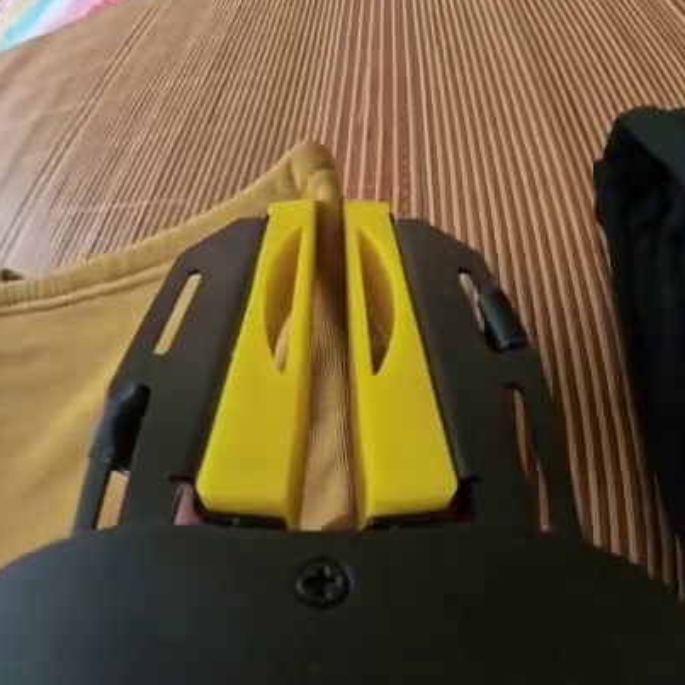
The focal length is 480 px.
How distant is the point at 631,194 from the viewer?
0.613ft

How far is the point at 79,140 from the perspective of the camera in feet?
1.517

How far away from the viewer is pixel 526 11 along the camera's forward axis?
391mm

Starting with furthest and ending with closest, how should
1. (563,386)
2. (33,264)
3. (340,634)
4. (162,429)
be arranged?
1. (33,264)
2. (563,386)
3. (162,429)
4. (340,634)

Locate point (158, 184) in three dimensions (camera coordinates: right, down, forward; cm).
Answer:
(-16.7, -13.7, 39.3)

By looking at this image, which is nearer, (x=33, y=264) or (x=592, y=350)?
(x=592, y=350)

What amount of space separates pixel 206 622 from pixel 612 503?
0.229 meters

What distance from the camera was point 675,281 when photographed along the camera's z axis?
174 mm

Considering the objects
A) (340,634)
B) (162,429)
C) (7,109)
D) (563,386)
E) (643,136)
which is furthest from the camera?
(7,109)

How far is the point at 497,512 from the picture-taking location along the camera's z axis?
0.216ft

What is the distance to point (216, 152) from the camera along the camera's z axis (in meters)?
0.397

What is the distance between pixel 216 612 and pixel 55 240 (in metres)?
0.443

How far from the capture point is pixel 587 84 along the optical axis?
333mm

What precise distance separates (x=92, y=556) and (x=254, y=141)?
40.0cm

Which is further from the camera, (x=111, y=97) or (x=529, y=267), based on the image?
(x=111, y=97)

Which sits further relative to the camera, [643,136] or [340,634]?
[643,136]

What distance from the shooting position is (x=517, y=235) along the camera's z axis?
292mm

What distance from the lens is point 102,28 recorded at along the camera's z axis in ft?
2.020

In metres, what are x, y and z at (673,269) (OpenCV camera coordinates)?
(0.141, -0.023, 0.175)

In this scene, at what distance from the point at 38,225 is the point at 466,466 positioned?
19.12 inches

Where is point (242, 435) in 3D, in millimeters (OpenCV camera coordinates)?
(-15, 15, 73)

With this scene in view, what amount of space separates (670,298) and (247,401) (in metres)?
0.185

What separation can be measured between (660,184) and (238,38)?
50.8 cm
